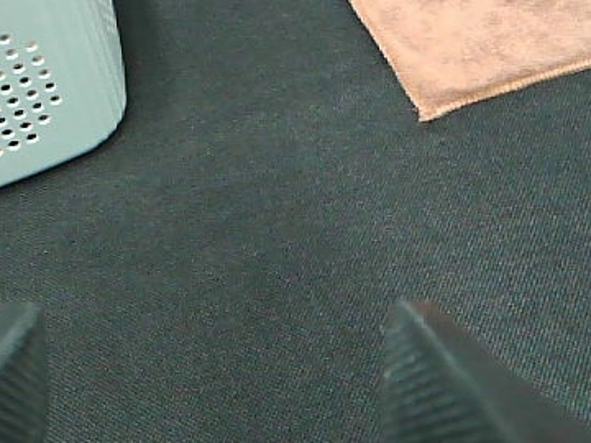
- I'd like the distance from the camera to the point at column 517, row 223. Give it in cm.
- Approximately 41.7 cm
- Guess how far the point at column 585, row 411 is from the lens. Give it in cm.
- Approximately 36.4 cm
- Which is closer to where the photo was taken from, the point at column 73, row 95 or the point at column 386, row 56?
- The point at column 73, row 95
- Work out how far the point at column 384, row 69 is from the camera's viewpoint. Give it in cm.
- Approximately 48.2 cm
